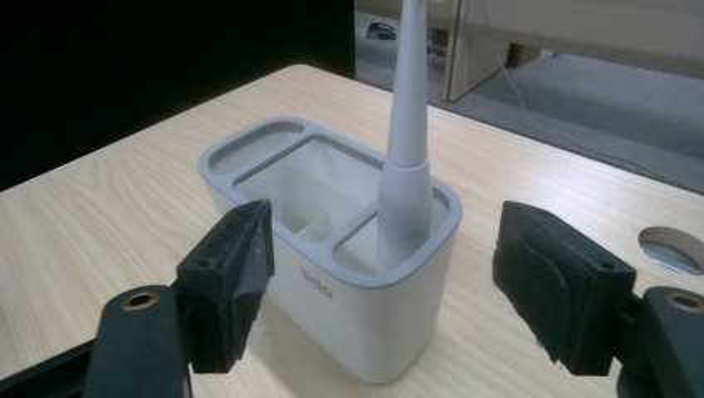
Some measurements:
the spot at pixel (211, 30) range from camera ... 93.1 cm.
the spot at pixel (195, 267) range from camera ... 6.5 cm.
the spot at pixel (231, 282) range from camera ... 7.1 cm.
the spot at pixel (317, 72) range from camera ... 57.7 cm.
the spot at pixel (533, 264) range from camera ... 8.3 cm.
